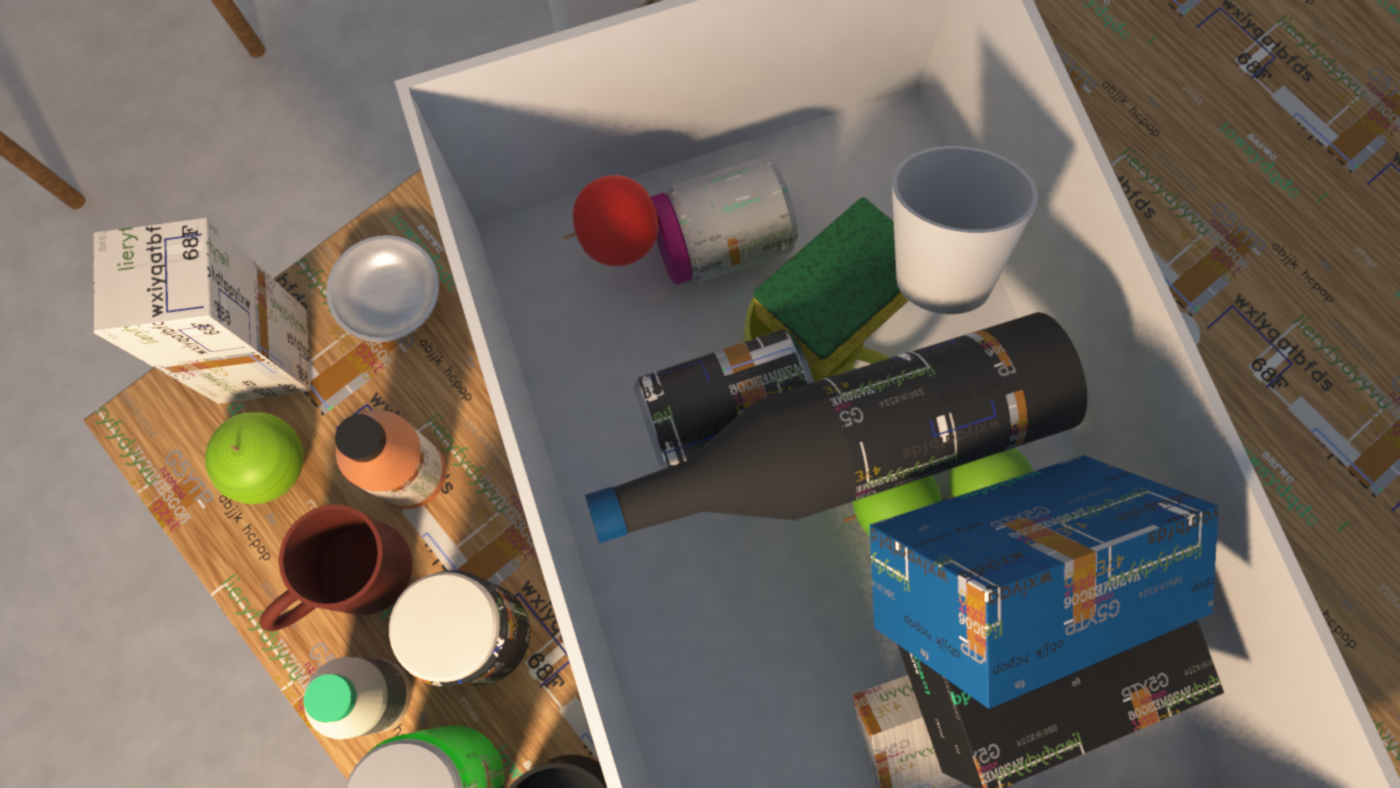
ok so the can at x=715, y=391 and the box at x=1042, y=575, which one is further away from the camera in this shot The can.
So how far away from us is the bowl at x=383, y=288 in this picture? 887 mm.
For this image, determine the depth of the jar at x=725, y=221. 822 mm.
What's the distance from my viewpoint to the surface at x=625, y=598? 827 mm.
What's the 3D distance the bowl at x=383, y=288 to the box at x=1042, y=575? 566 mm.
